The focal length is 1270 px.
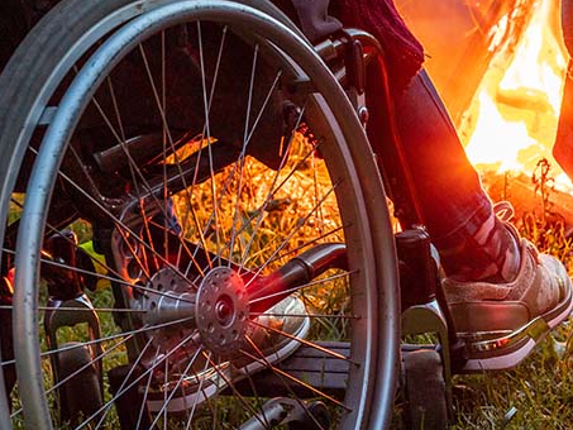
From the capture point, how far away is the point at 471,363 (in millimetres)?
2191

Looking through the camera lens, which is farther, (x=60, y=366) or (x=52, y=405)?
(x=52, y=405)

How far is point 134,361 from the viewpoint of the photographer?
1644mm

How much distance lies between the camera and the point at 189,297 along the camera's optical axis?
64.0 inches

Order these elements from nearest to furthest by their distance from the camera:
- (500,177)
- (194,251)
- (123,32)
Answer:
(123,32), (194,251), (500,177)

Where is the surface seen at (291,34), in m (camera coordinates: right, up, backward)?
(0.01, 0.23, -1.61)

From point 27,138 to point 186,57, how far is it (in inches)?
14.0

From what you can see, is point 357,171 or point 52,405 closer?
point 357,171

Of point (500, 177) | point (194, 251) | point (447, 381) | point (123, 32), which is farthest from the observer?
point (500, 177)

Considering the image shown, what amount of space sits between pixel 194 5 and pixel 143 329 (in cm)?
41

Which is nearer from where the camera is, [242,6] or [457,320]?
[242,6]

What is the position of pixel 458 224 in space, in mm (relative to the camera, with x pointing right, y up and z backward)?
(292, -16, -2144)

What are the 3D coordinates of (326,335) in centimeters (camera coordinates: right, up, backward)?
(8, -25, -263)

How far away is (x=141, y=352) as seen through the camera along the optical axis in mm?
1646

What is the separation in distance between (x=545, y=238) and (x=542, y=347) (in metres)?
0.75

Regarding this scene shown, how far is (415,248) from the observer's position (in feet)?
6.51

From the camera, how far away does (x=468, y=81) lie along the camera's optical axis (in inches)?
138

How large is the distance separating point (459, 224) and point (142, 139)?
0.72 metres

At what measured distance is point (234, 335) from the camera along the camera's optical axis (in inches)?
66.2

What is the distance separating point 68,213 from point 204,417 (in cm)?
72

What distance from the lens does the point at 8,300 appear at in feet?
5.70

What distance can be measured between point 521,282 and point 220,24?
891 mm

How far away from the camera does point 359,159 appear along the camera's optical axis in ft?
5.89
